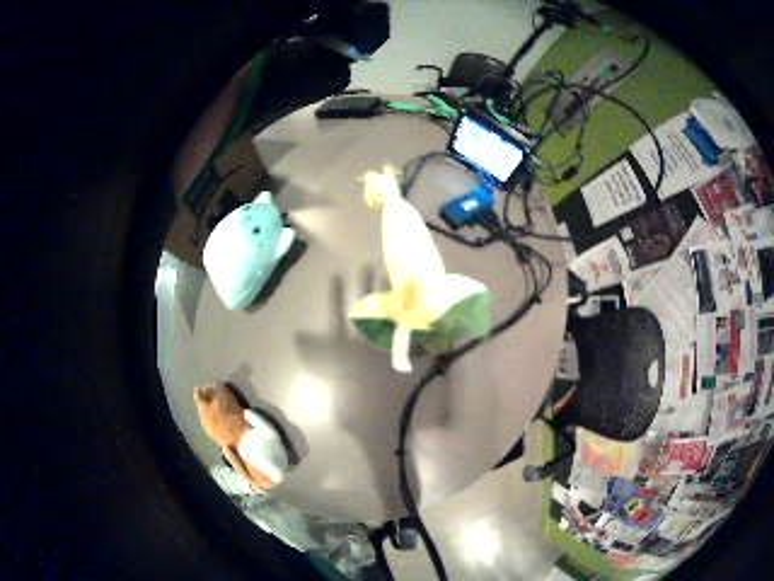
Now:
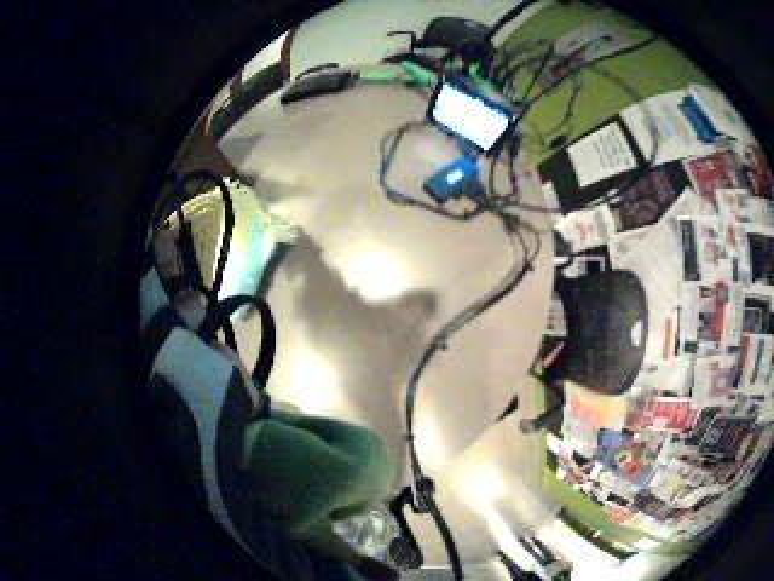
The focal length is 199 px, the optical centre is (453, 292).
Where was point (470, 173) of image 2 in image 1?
[485, 202]
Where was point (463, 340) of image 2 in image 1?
[465, 368]
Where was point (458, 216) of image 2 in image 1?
[471, 243]
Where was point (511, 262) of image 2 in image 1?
[521, 293]
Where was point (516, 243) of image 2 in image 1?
[527, 273]
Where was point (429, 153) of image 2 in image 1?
[447, 182]
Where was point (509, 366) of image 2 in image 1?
[513, 403]
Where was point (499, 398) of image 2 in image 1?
[501, 437]
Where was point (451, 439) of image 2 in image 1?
[447, 476]
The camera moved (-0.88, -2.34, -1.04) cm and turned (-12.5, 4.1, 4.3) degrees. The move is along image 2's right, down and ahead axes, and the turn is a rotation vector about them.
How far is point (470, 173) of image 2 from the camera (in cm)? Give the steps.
Match in image 1: (485, 202)
Lens distortion: too large to triangulate
Depth ≈ 25.7 cm
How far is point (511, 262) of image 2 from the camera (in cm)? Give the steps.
Match in image 1: (521, 293)
Lens distortion: small
With the camera's turn undone = (521, 293) rotated by (12.5, -4.1, -4.3) degrees = (505, 245)
Parallax in y = 245 - 262 = -17 px
Pixels from centre = 245 - 292 = -47 px
Depth = (focal length · move down - pixels from centre · move ahead) / parallax = (199 · (-2.34) - (-47) · (-1.04)) / (-17) = (-465.66 - 48.88) / (-17) = -514.54 / (-17) = 30.3 cm
